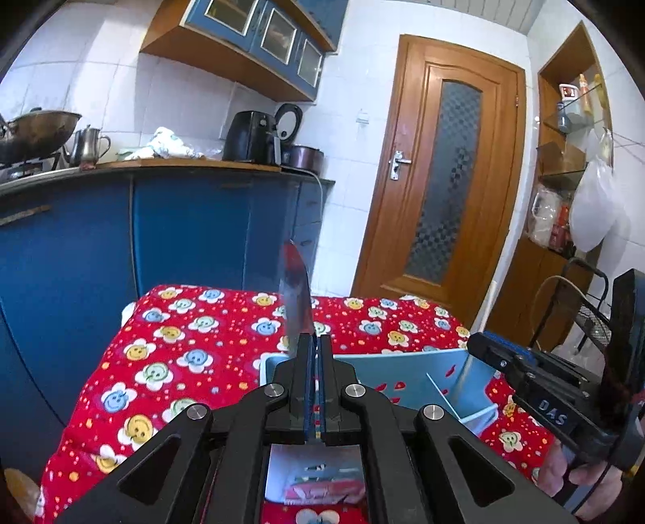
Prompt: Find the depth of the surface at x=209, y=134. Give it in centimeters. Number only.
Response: 107.0

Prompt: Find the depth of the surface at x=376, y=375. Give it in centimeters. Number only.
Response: 16.1

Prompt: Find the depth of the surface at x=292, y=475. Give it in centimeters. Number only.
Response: 10.3

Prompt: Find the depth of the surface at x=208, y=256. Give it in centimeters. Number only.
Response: 74.5

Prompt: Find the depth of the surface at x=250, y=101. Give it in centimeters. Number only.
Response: 120.8

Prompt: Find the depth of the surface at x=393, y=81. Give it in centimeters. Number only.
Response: 112.7

